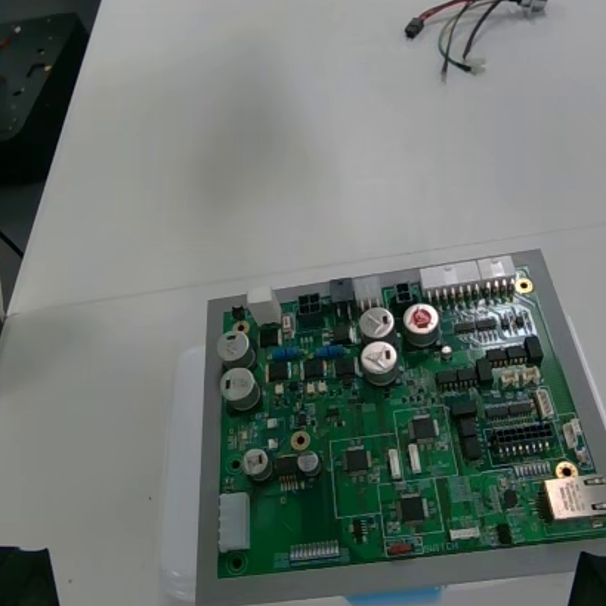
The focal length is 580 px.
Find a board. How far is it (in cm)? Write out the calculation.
Location: (489, 430)
Opposite edges: (220, 438), (571, 399)
Size in the image = sqrt((571 - 220)**2 + (438 - 399)**2) = 353 px
Actual size ~ 17.1 cm
Depth = focal length * actual size / size in the image = 580 * 17.1 / 353 = 28.1 cm
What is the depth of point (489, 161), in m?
0.560
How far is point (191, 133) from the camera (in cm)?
66.2
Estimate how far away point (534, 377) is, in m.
0.278
